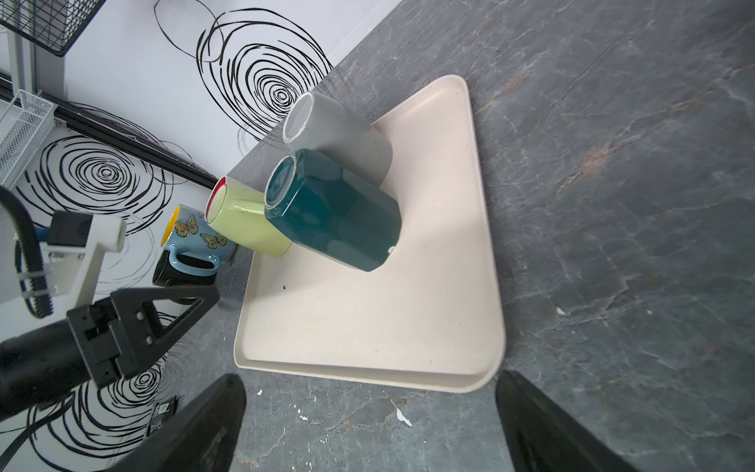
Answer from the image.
From the gripper's fingertips, what is the position of the dark teal mug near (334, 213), in mm? Axes: x right, y down, z forward. -> (-30, -67, 123)
Along the camera's axes (x right, y down, z forward), how many mm is the grey cup from the gripper's fingertips in x, in y, and in z? Make each value positive if it lies on that axis's positive side of the fingertips. -> (-44, -146, 154)
